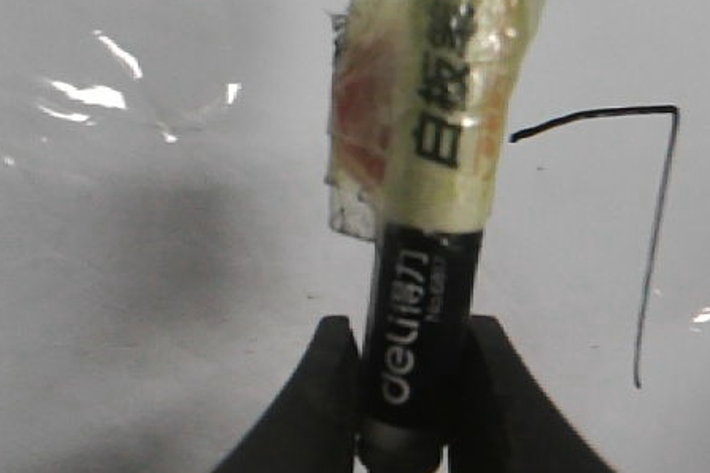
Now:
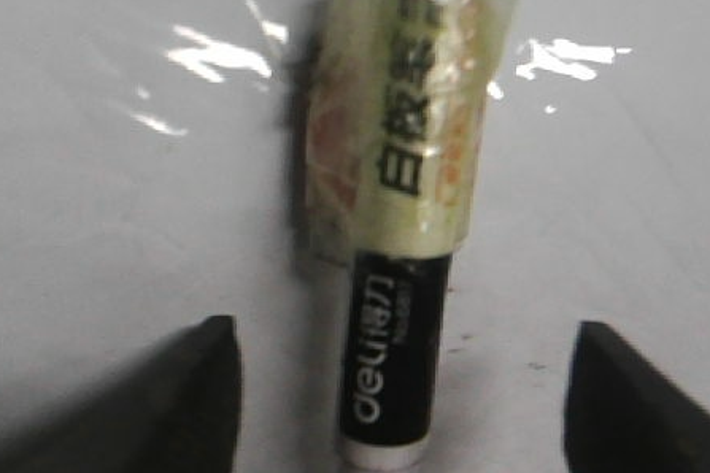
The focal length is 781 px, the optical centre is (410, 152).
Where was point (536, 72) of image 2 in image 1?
hidden
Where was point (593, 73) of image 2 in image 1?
hidden
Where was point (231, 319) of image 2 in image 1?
on the gripper
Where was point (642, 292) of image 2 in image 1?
hidden
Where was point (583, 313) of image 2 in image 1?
hidden
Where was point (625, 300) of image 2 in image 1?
hidden
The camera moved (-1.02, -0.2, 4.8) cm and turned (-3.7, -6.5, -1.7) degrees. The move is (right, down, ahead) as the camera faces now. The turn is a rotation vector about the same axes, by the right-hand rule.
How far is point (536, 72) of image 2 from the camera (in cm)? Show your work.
Match in image 1: hidden, so can't triangulate
Depth by eye: about 13.0 cm
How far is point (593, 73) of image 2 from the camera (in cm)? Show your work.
Match in image 1: hidden, so can't triangulate
Depth by eye: about 13.5 cm
